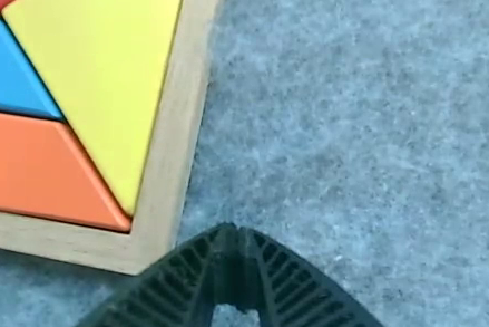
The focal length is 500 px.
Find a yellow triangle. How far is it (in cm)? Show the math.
Pixel: (94, 28)
Endpoints: (4, 11), (170, 48)
Apparent size = √((170 − 4)² + (48 − 11)²) = 170 px
True size ≈ 4.7 cm
Depth = focal length × true size / apparent size = 500 × 4.7 / 170 = 13.8 cm
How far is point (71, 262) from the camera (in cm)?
12.9
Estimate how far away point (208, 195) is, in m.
0.137
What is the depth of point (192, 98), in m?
0.133
